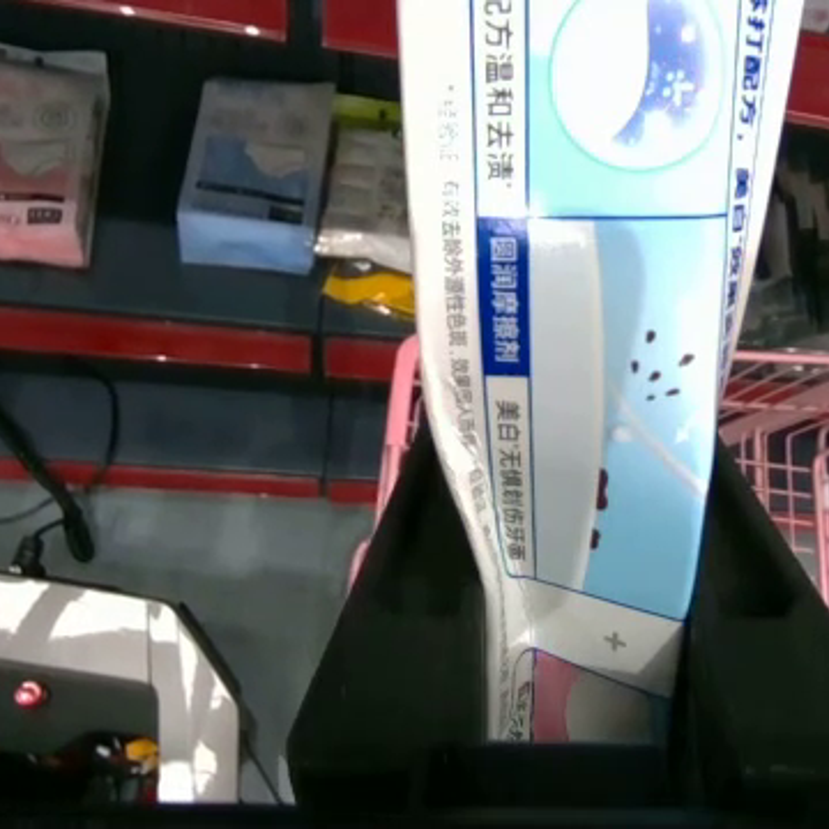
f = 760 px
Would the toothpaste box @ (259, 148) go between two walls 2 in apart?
No
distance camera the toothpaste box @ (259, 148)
It's 25.7 in away.
